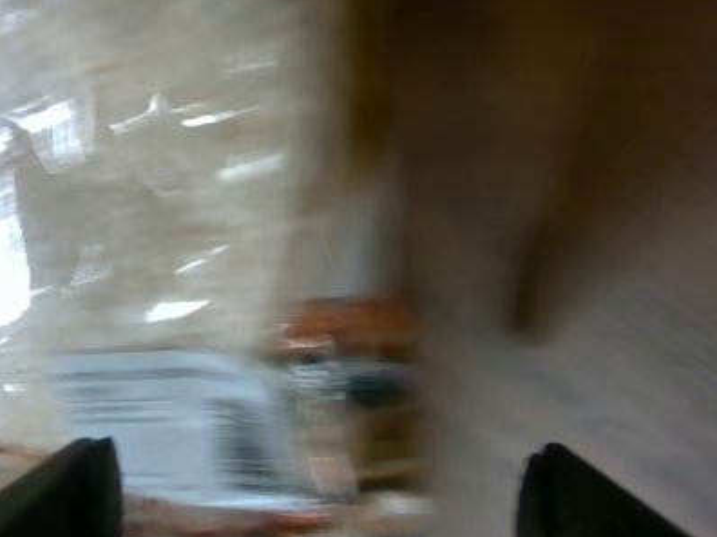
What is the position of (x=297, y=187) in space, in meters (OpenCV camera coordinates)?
(-0.010, -0.014, 0.098)

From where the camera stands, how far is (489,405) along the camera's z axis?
0.388 feet

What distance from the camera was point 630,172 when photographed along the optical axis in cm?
9.1

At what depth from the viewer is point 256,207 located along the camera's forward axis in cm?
10.0

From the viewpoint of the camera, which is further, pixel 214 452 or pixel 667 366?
pixel 214 452

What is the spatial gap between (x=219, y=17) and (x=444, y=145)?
4.0 centimetres

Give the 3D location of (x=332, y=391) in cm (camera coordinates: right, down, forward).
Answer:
(-0.5, 2.4, 11.5)

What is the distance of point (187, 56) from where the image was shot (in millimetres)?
91

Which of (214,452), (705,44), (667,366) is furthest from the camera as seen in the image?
(214,452)

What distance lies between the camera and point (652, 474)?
0.387 feet

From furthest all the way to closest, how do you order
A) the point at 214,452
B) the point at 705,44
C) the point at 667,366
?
the point at 214,452
the point at 667,366
the point at 705,44

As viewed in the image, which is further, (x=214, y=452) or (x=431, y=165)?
(x=214, y=452)

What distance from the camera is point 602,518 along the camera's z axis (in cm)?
6.9

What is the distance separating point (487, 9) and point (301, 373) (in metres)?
0.070

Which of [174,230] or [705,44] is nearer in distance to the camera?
[705,44]

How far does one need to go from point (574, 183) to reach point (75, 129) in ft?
0.280

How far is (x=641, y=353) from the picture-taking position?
10.5 centimetres

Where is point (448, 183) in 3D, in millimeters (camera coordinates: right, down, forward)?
(14, -14, 98)

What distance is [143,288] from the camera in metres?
0.113

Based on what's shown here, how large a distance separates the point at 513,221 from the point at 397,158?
0.071ft

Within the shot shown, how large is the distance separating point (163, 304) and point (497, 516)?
8.6 cm

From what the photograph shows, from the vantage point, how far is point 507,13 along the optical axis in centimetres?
8.4
